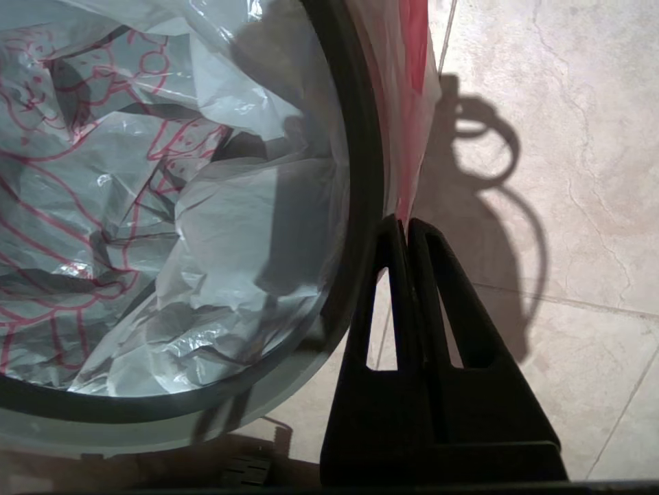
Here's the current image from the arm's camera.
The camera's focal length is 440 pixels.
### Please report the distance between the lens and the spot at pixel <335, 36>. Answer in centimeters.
Maybe 11.6 cm.

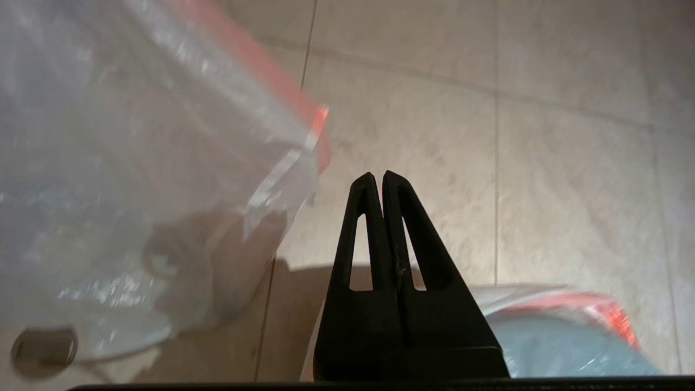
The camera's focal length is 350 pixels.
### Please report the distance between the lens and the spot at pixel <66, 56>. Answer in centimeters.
Maybe 30.0 cm.

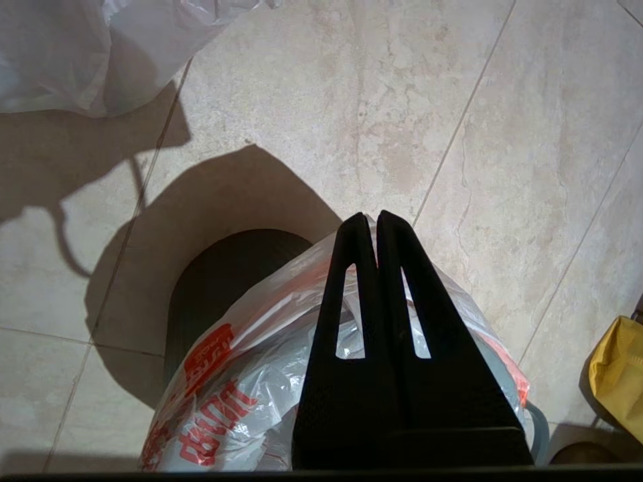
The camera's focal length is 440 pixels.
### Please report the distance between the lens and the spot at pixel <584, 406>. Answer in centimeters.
Maybe 76.7 cm.

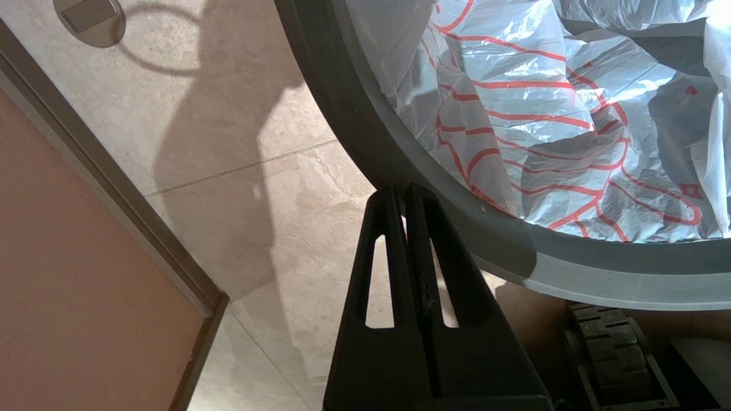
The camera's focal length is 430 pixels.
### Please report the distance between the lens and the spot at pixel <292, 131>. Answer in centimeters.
Maybe 43.7 cm.

